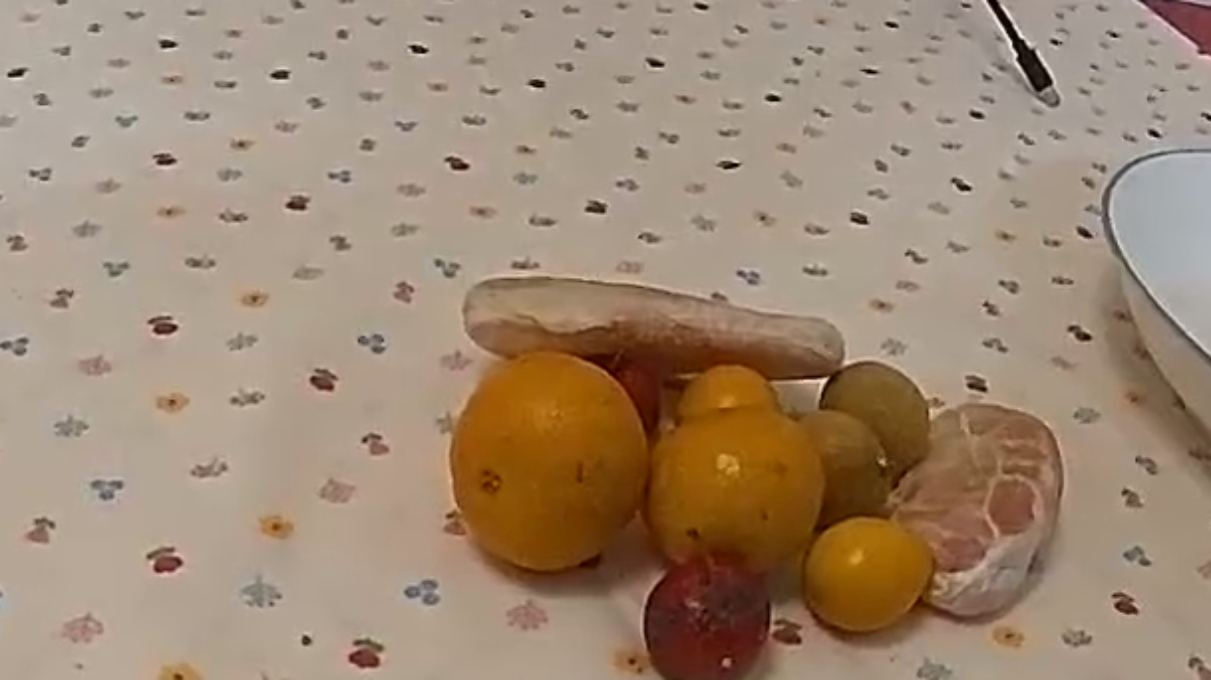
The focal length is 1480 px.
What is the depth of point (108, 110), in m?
0.46
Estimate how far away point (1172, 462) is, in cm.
37.9
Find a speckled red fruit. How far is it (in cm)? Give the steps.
Location: (710, 615)
Endpoints: (643, 622), (770, 622)
Apparent size = 770 - 643 = 127 px
Actual size ≈ 2.5 cm
Depth = focal length * actual size / apparent size = 1480 * 2.5 / 127 = 29.1 cm
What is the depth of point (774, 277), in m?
0.42
